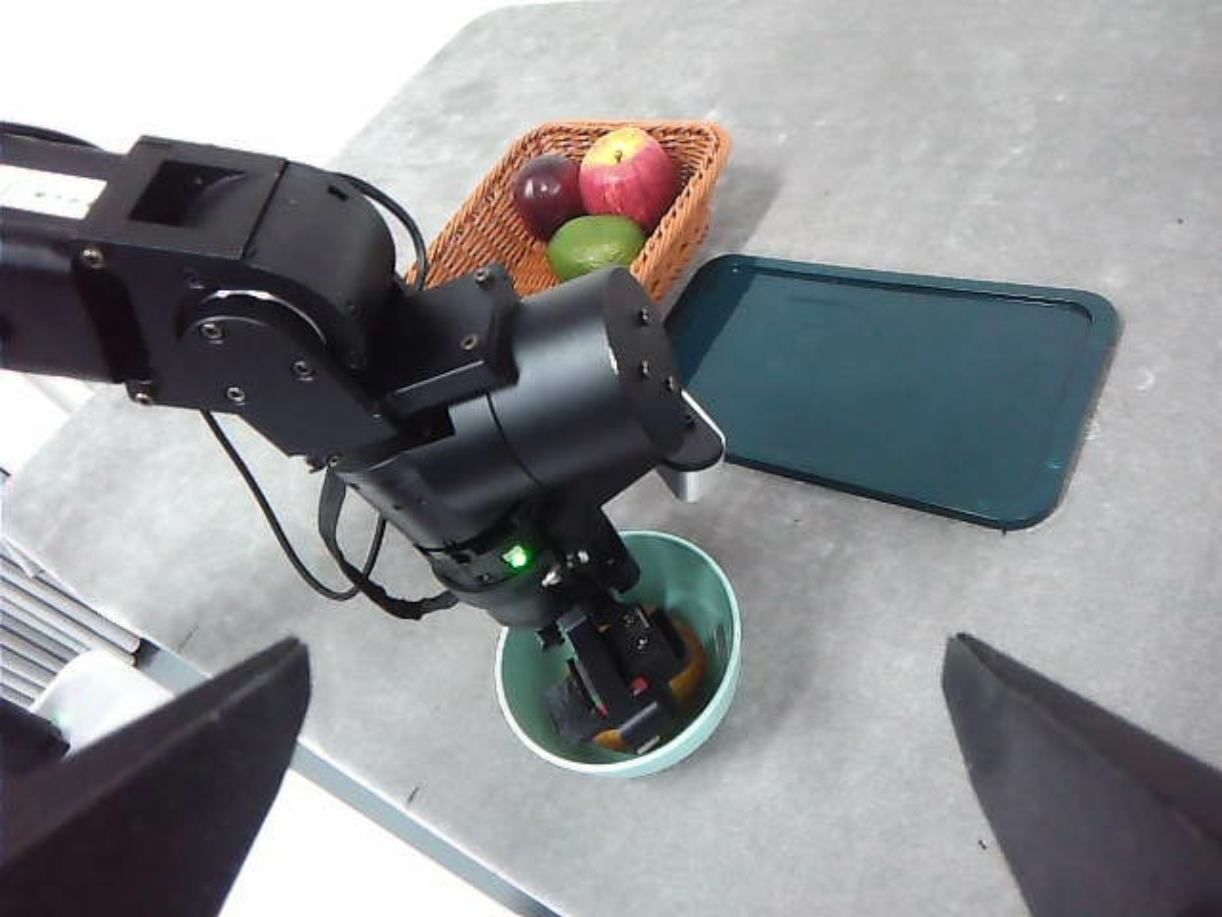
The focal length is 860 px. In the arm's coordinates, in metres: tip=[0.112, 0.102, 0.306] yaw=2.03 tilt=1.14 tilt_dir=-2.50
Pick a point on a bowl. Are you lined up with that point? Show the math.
Bowl: at (716, 595)
Going straight down, the gripper lands: below the picture
Error right in the picture ≈ -0.045 m
Error up in the picture ≈ 0.160 m
Picture right, in the arm's axes = (cos(yaw), sin(yaw)) = (cos(2.03), sin(2.03)) = (-0.443, 0.896)
Picture up, in the arm's axes = (-sin(yaw), cos(yaw)) = (-0.896, -0.443)
Move = error right × picture right + error up × picture up = -0.045 × (-0.443, 0.896) + 0.160 × (-0.896, -0.443) = (-0.123, -0.111) m
New position = tip + move = (0.112, 0.102) + (-0.123, -0.111) = (-0.011, -0.009) m
Length of the move = √((-0.123)² + (-0.111)²) = 0.166 m
Lined up (within 0.02 m)? 0.166 ≥ 0.02, so no
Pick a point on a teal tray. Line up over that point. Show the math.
Teal tray: at (888, 383)
Going straight down, the gripper lands: below the picture
Error right in the picture ≈ 0.058 m
Error up in the picture ≈ 0.308 m
Picture right, in the arm's axes = (cos(yaw), sin(yaw)) = (cos(2.03), sin(2.03)) = (-0.443, 0.896)
Picture up, in the arm's axes = (-sin(yaw), cos(yaw)) = (-0.896, -0.443)
Move = error right × picture right + error up × picture up = 0.058 × (-0.443, 0.896) + 0.308 × (-0.896, -0.443) = (-0.302, -0.084) m
New position = tip + move = (0.112, 0.102) + (-0.302, -0.084) = (-0.190, 0.018) m
Length of the move = √((-0.302)² + (-0.084)²) = 0.313 m
Lined up to begin with (within 0.02 m)? 0.313 ≥ 0.02, so no
